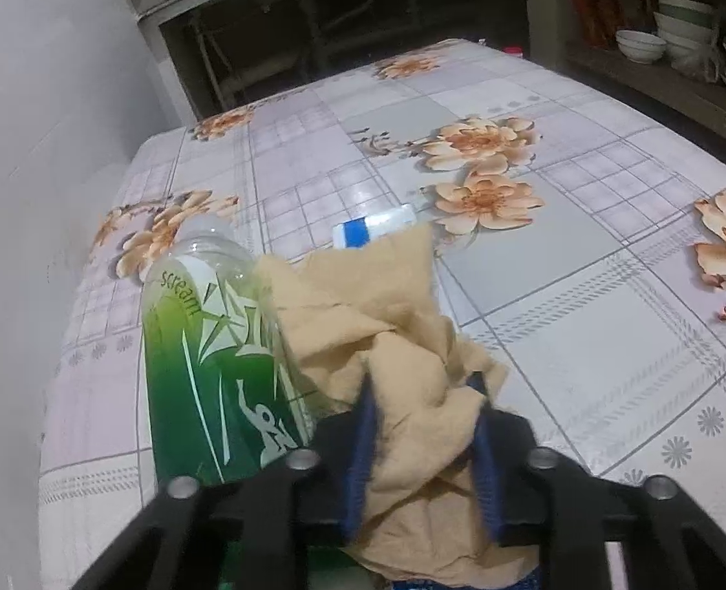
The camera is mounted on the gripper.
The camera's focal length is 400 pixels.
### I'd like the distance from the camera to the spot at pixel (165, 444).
11.3cm

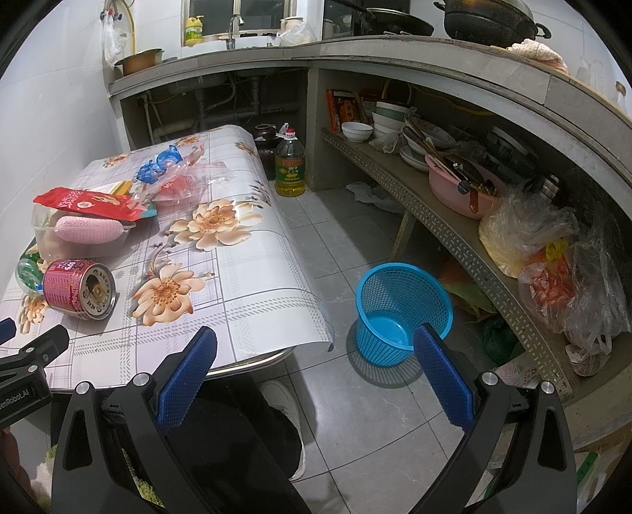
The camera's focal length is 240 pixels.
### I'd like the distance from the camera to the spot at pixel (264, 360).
18.5cm

